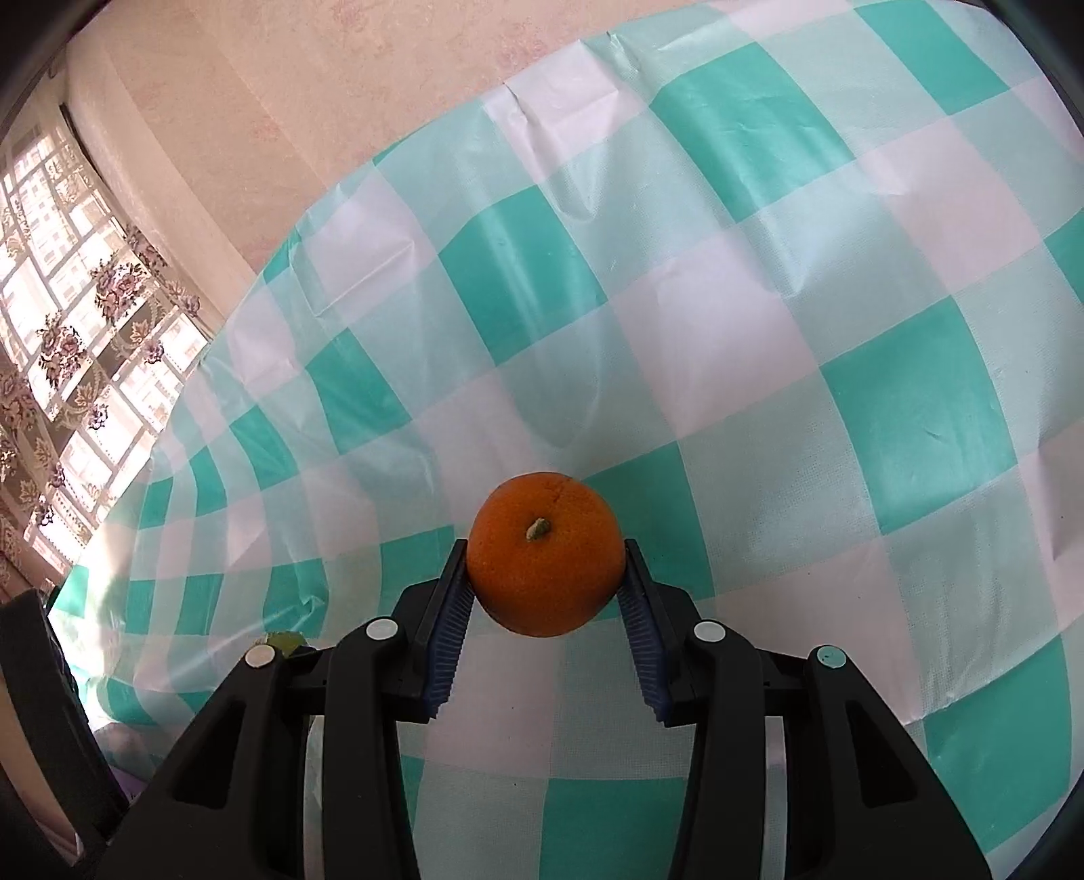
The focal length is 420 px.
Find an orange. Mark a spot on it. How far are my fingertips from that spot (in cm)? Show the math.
Where the fingertips would meet: pixel (549, 563), depth ≈ 12.9 cm
Orange: pixel (543, 545), depth ≈ 9.9 cm
Forward = object depth − fingertip depth = 9.9 − 12.9 = -3.0 cm
Right of the fingertips ≈ -0.2 cm
Down from the fingertips ≈ -1.3 cm
Distance = √(forward² + right² + down²) = √((-3.0)² + (-0.2)² + (-1.3)²) = 3.3 cm
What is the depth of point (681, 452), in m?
0.14
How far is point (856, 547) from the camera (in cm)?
9.6
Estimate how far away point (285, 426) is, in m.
0.23
